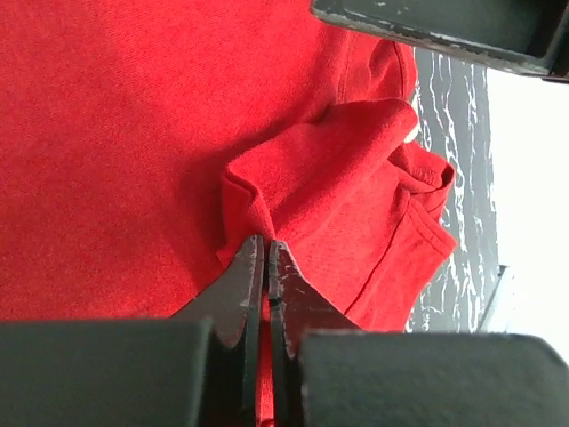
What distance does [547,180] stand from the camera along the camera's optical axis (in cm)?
55.0

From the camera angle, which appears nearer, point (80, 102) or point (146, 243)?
point (80, 102)

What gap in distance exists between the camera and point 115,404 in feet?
0.103

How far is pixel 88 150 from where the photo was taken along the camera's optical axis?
0.133 m

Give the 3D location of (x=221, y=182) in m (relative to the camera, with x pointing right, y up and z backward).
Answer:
(-0.024, 0.012, -0.170)

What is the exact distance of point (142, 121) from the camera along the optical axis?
147 mm

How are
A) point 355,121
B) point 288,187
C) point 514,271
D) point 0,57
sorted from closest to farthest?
1. point 0,57
2. point 288,187
3. point 355,121
4. point 514,271

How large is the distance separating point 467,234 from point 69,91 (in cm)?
42.6

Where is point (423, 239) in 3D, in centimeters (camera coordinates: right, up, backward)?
(10.0, -1.8, -32.3)

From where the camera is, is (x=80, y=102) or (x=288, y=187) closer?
(x=80, y=102)

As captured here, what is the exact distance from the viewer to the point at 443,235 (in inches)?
13.26

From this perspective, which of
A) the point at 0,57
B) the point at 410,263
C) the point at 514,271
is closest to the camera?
the point at 0,57

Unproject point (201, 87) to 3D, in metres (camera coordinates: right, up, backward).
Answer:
(-0.031, 0.048, -0.166)

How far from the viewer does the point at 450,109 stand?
391 millimetres

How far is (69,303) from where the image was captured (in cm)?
13.3

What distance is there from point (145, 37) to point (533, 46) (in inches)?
4.92

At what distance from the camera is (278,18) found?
19.6 cm

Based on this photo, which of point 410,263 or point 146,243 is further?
point 410,263

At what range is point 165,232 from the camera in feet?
0.522

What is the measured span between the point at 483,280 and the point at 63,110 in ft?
1.690

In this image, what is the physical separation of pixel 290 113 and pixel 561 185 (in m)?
0.474

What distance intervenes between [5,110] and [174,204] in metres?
0.063

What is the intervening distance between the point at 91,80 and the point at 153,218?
0.050m
